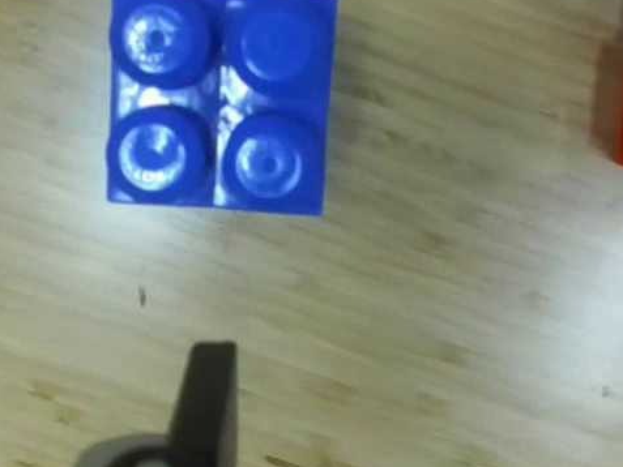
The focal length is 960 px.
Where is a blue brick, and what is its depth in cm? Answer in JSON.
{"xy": [222, 52], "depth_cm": 26.4}
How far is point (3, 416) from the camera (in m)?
0.40
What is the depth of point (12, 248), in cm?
38.0
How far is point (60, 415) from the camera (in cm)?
39.7
